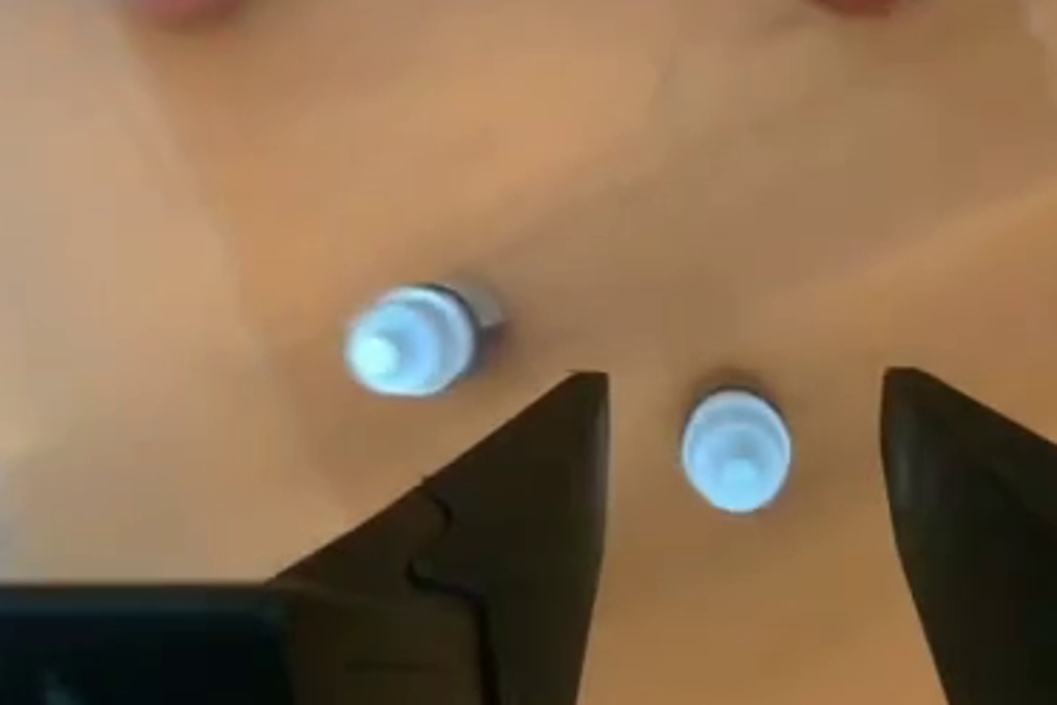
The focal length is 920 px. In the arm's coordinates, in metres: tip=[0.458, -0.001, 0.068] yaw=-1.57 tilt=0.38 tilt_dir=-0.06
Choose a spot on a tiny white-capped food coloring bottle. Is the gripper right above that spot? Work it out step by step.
Tiny white-capped food coloring bottle: at (731, 450)
Spot straight below the gripper: (725, 382)
Error right in the image ~ 0.000 m
Error up in the image ~ -0.010 m
Image right, in the arm's axes = (cos(yaw), sin(yaw)) = (cos(-1.57), sin(-1.57)) = (0.001, -1.000)
Image up, in the arm's axes = (-sin(yaw), cos(yaw)) = (1.000, 0.001)
Move = error right * image right + error up * image up = 0.000 * (0.001, -1.000) + (-0.010) * (1.000, 0.001) = (-0.010, 0.000) m
New position = tip + move = (0.458, -0.001) + (-0.010, 0.000) = (0.448, -0.001) m
Distance to move = sqrt((-0.010)**2 + 0.000**2) = 0.010 m
Lined up (within 0.02 m)? 0.010 < 0.02, so yes
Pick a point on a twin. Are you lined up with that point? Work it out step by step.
Twin: at (416, 339)
Spot straight below the gripper: (725, 382)
Error right in the image ~ -0.048 m
Error up in the image ~ 0.007 m
Image right, in the arm's axes = (cos(yaw), sin(yaw)) = (cos(-1.57), sin(-1.57)) = (0.001, -1.000)
Image up, in the arm's axes = (-sin(yaw), cos(yaw)) = (1.000, 0.001)
Move = error right * image right + error up * image up = -0.048 * (0.001, -1.000) + 0.007 * (1.000, 0.001) = (0.007, 0.048) m
New position = tip + move = (0.458, -0.001) + (0.007, 0.048) = (0.465, 0.047) m
Distance to move = sqrt(0.007**2 + 0.048**2) = 0.049 m
Lined up (within 0.02 m)? 0.049 >= 0.02, so no
